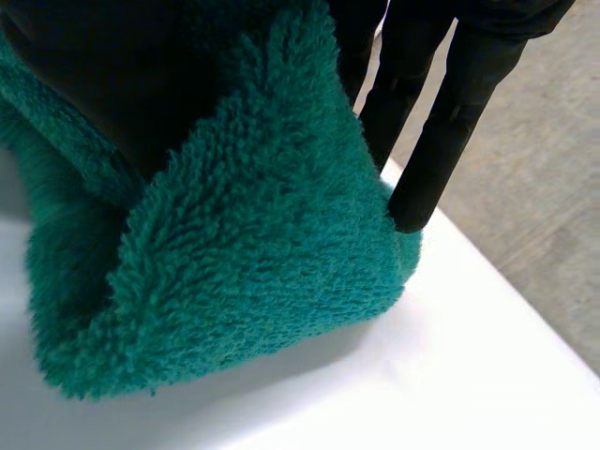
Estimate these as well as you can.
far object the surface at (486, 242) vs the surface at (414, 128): the surface at (414, 128)
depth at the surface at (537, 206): 0.616 meters
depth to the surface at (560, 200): 0.596 meters
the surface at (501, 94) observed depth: 0.679 meters
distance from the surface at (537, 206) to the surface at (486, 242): 0.100 meters
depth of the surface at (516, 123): 0.656 meters
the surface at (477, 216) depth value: 0.676 meters
